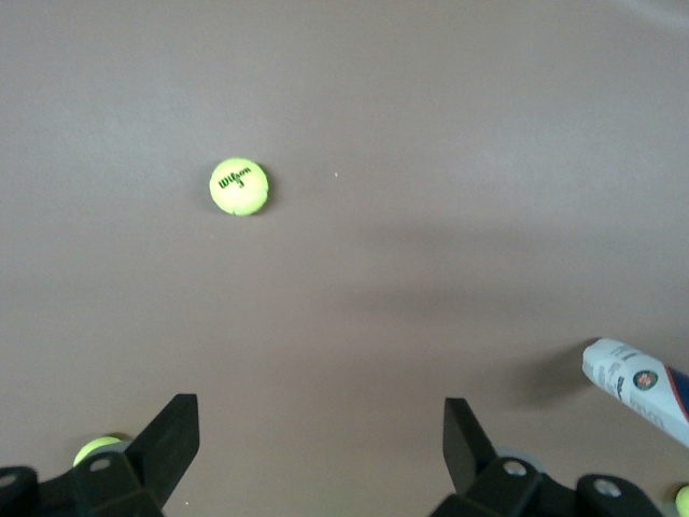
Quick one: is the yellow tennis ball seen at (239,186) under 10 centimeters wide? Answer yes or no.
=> yes
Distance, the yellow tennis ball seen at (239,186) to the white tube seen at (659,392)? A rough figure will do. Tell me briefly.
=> 56 centimeters
